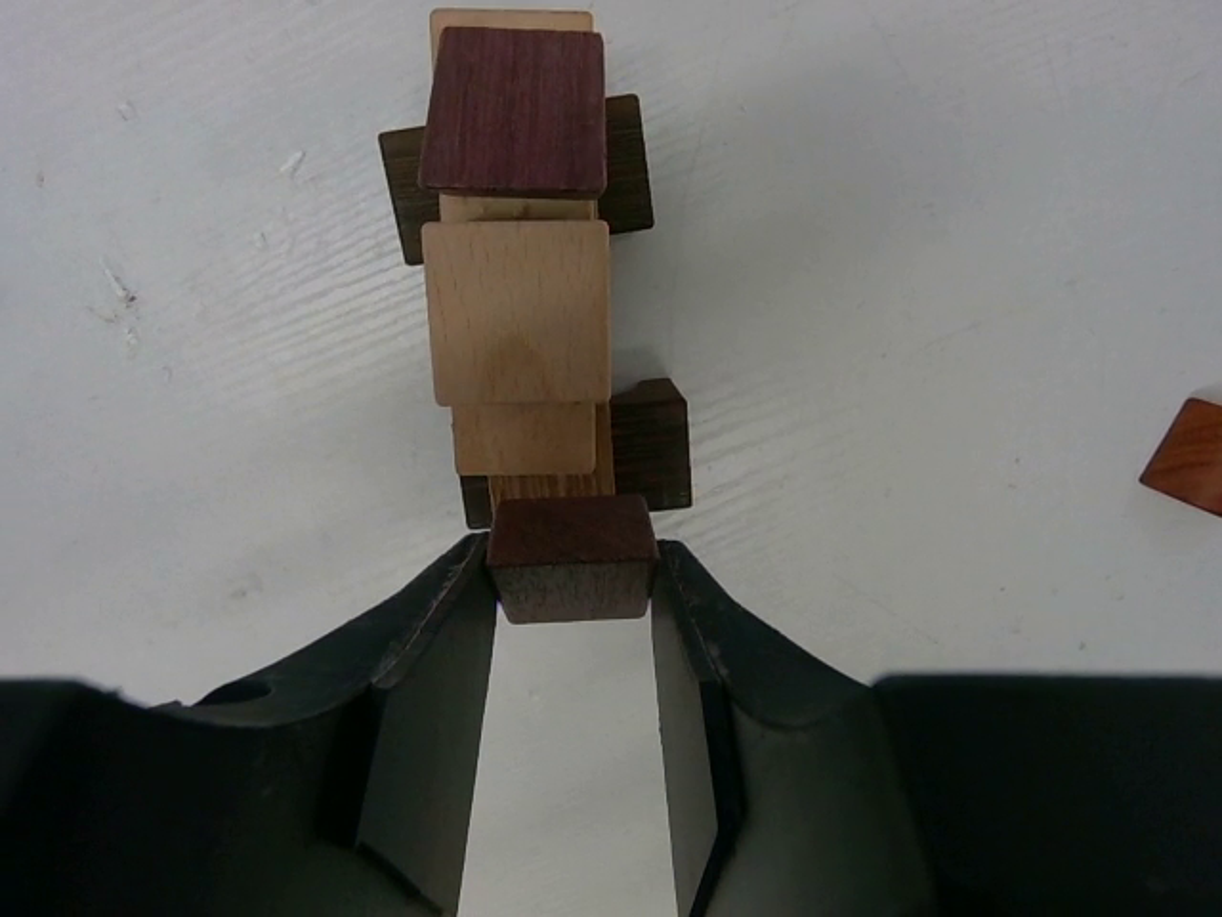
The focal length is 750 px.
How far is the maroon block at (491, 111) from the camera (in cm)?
12.5
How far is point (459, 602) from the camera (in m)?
0.11
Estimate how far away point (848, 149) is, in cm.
20.0
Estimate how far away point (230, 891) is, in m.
0.05
